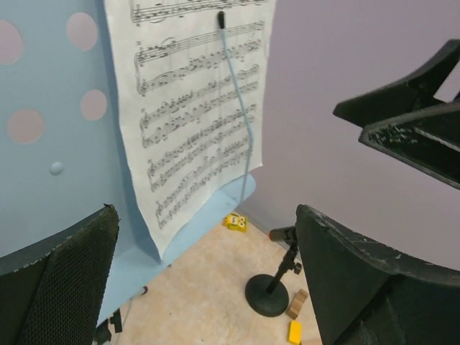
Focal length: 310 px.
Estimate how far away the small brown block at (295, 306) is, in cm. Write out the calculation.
Physical size ≈ 7.8 cm
Edge pixels: (290, 317), (304, 291)
Size in pixels = √((304 - 290)² + (317 - 291)²) = 30 px
Distance = focal length · physical size / size in pixels = 310 · 7.8 / 30 = 80.6 cm
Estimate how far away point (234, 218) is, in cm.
96.0
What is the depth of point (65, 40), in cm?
16.8
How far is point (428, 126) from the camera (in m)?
0.217
